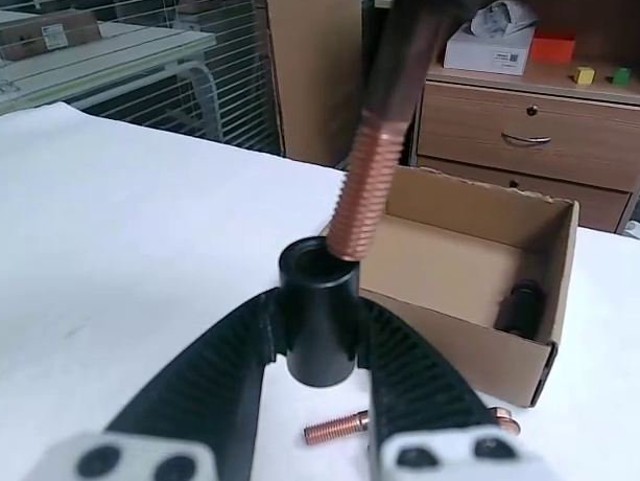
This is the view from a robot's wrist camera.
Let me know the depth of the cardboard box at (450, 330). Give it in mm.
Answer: 263 millimetres
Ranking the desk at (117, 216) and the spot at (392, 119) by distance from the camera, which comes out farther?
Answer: the desk at (117, 216)
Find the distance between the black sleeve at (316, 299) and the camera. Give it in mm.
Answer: 114 millimetres
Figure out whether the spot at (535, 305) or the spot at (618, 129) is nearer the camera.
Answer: the spot at (535, 305)
